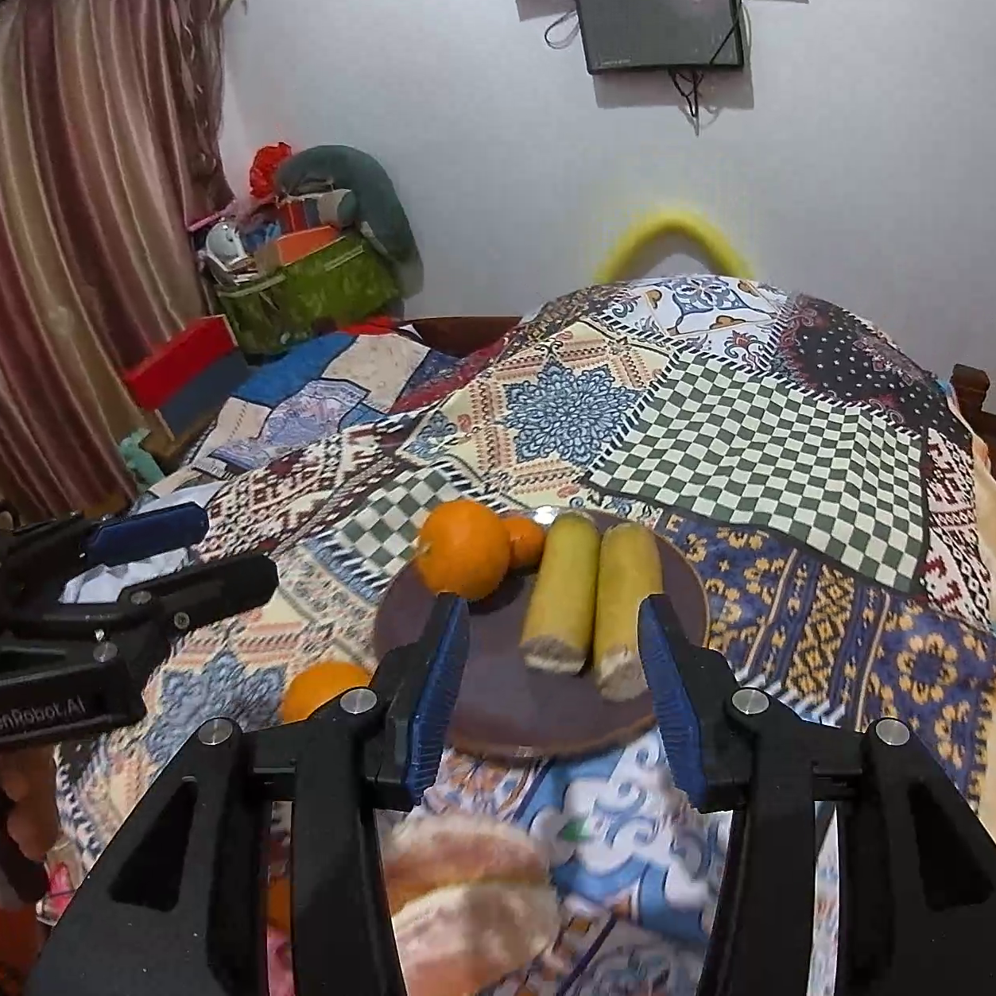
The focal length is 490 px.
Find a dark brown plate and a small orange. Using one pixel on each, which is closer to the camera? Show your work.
Dark brown plate: pixel (501, 679), depth ≈ 25.6 cm
Small orange: pixel (526, 540), depth ≈ 31.5 cm
Compare the depths: 25.6 < 31.5
Closer to the camera: dark brown plate
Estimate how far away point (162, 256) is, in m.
1.18
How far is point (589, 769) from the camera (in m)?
0.21
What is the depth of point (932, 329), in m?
1.03
